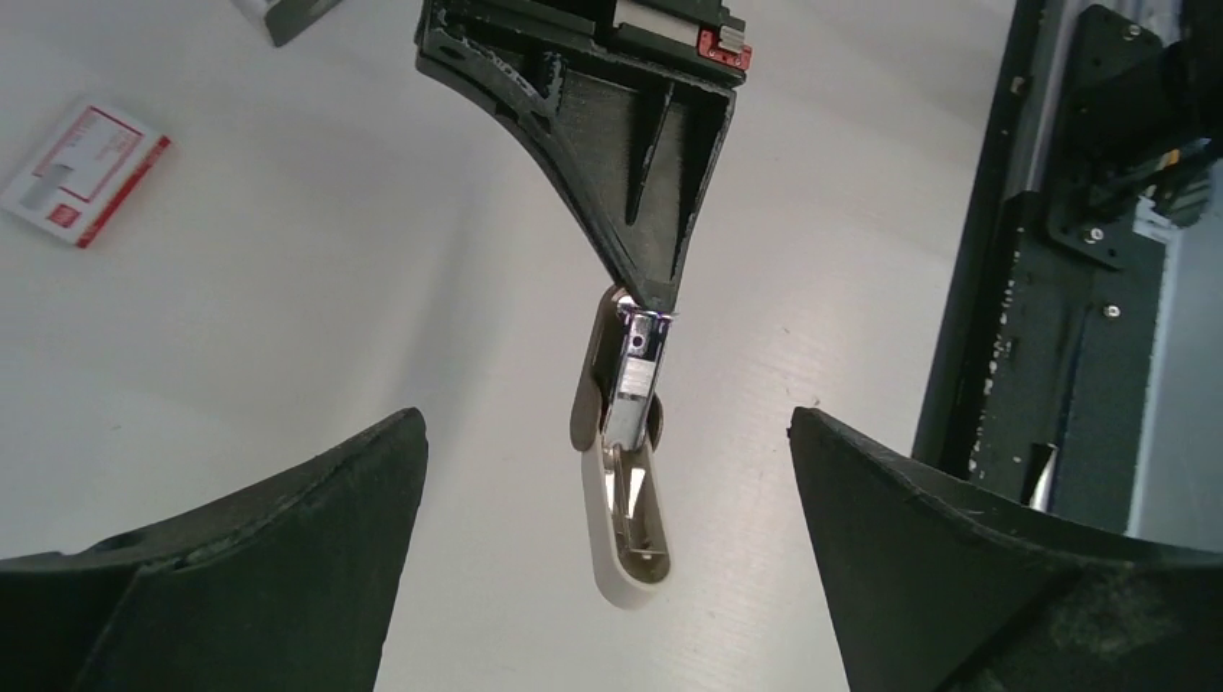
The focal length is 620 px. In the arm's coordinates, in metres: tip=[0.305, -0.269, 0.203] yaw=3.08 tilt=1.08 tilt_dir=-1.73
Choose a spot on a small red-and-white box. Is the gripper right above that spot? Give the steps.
Small red-and-white box: at (65, 193)
Spot straight below the gripper: (571, 439)
Offset right in the picture ≈ -0.234 m
Offset up in the picture ≈ 0.120 m
Picture right, in the arm's axes = (cos(yaw), sin(yaw)) = (cos(3.08), sin(3.08)) = (-0.998, 0.062)
Picture up, in the arm's axes = (-sin(yaw), cos(yaw)) = (-0.062, -0.998)
Move = offset right × picture right + offset up × picture up = -0.234 × (-0.998, 0.062) + 0.120 × (-0.062, -0.998) = (0.226, -0.134) m
Goal = tip + move = (0.305, -0.269) + (0.226, -0.134) = (0.531, -0.403) m
Length of the move = √(0.226² + (-0.134)²) = 0.263 m
Lined up (within 0.02 m)? 0.263 ≥ 0.02, so no
